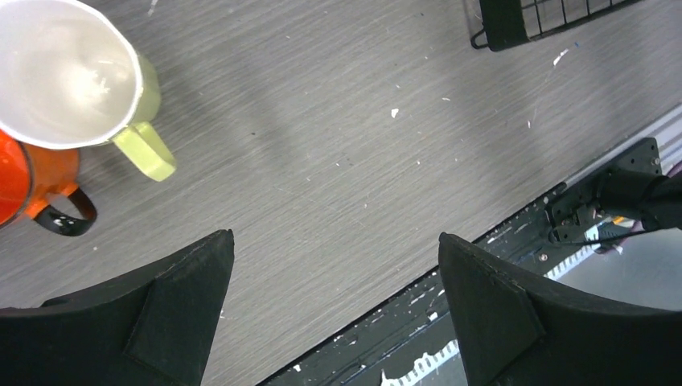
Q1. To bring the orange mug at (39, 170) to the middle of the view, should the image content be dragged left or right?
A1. Right

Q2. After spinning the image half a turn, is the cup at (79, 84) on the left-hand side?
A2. No

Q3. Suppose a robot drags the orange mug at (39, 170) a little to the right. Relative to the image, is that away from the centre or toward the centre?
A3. Toward the centre

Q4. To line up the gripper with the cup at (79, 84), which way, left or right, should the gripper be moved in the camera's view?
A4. Left

